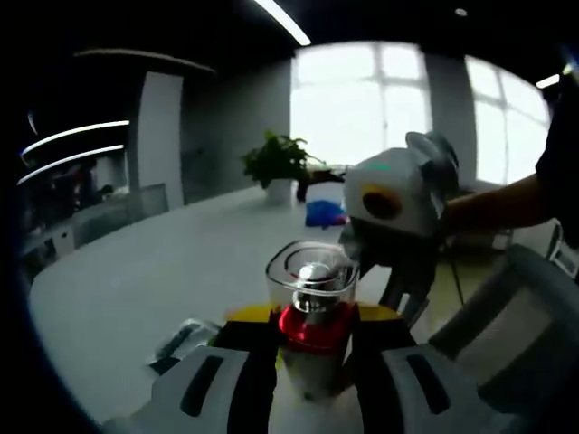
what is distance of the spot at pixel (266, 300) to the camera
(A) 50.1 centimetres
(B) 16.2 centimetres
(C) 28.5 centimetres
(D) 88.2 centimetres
(C) 28.5 centimetres
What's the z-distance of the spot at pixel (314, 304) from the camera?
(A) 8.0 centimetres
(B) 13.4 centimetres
(A) 8.0 centimetres
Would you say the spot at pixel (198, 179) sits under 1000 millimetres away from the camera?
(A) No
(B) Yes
(A) No
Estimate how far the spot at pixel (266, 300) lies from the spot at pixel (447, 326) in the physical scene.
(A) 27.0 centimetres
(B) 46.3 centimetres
(A) 27.0 centimetres
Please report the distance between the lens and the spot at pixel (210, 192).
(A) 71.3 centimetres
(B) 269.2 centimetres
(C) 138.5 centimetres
(B) 269.2 centimetres
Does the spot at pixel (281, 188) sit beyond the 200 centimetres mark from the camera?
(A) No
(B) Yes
(A) No
